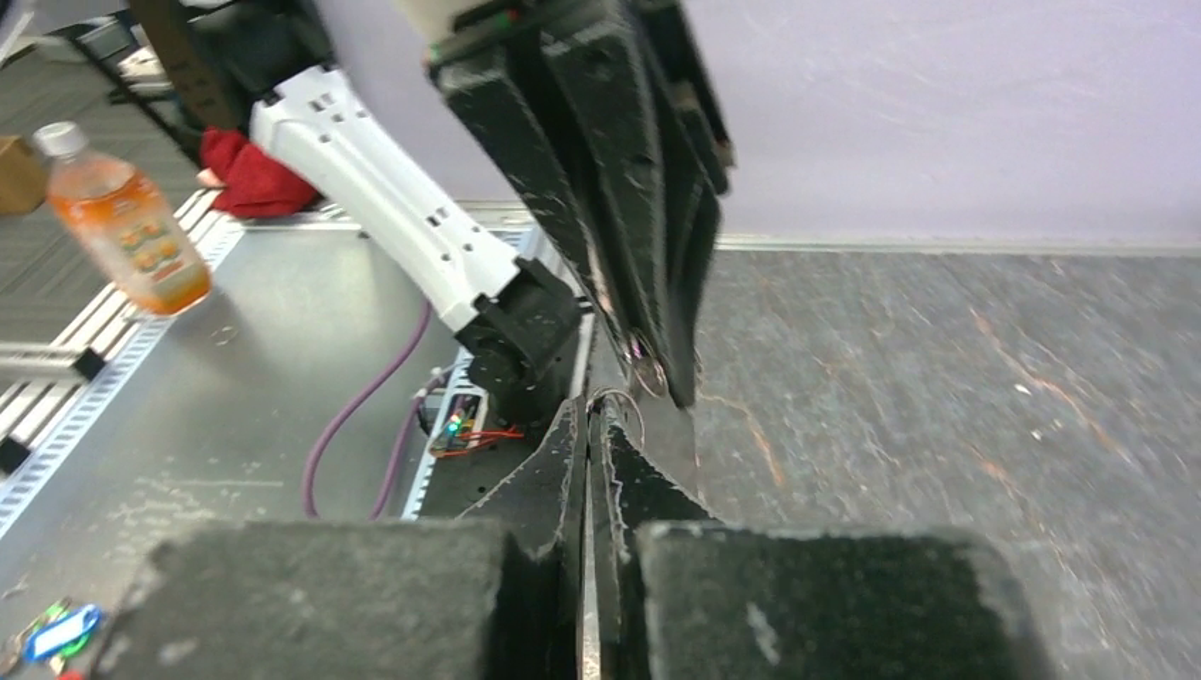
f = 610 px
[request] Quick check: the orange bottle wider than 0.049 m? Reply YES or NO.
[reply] YES
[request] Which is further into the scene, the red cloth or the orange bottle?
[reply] The red cloth
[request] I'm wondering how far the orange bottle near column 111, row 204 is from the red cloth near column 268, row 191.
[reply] Approximately 0.212 m
